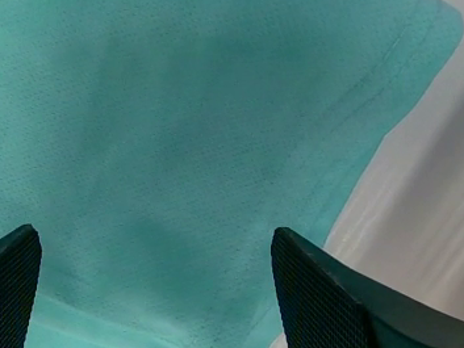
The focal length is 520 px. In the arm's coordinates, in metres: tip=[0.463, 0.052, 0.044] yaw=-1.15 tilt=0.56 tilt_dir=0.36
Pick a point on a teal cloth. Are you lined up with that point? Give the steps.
Teal cloth: at (126, 57)
Spot straight below the gripper: (151, 206)
Error right in the image ≈ -0.007 m
Error up in the image ≈ 0.049 m
Image right, in the arm's axes = (cos(yaw), sin(yaw)) = (cos(-1.15), sin(-1.15)) = (0.408, -0.913)
Image up, in the arm's axes = (-sin(yaw), cos(yaw)) = (0.913, 0.408)
Move = error right × image right + error up × image up = -0.007 × (0.408, -0.913) + 0.049 × (0.913, 0.408) = (0.042, 0.026) m
Target = tip + move = (0.463, 0.052) + (0.042, 0.026) = (0.505, 0.078) m
Length of the move = √(0.042² + 0.026²) = 0.049 m
Lined up (within 0.02 m)? 0.049 ≥ 0.02, so no
